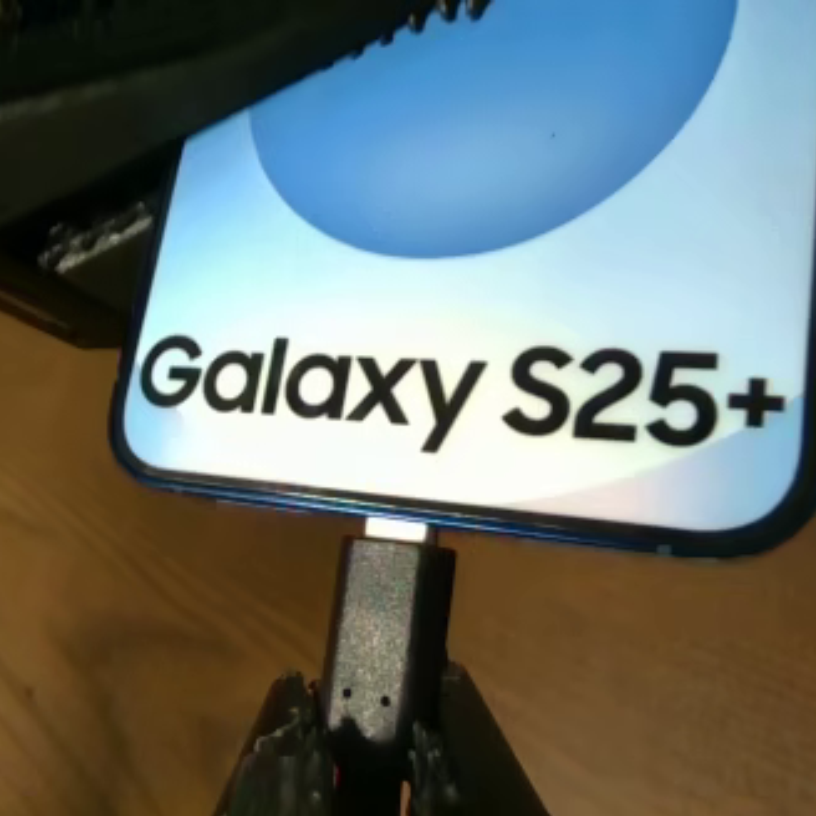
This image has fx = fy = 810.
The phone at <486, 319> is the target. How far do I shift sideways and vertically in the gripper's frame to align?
Right by 0.6 in, then up by 1.9 in
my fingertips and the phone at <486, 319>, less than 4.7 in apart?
Yes
